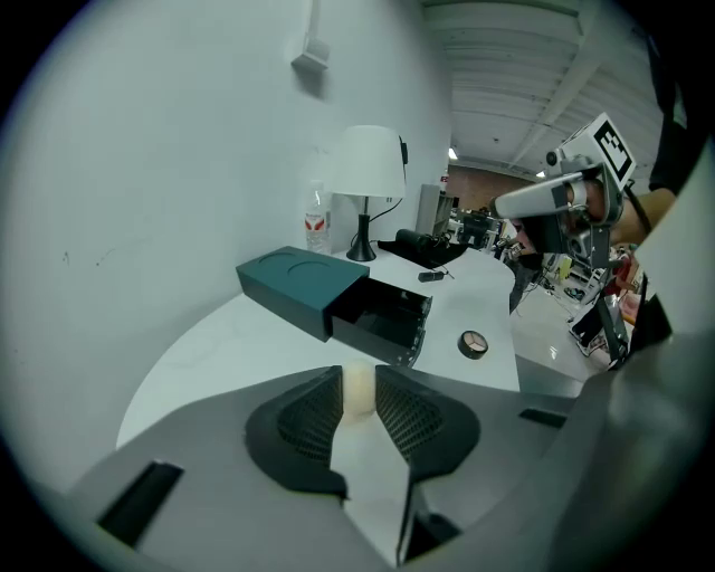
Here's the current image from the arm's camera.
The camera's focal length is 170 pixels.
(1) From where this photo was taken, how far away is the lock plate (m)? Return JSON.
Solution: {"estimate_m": null}
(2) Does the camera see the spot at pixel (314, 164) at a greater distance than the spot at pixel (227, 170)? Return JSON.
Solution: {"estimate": true}
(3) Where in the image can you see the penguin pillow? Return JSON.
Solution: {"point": null}
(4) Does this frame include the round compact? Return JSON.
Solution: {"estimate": true}
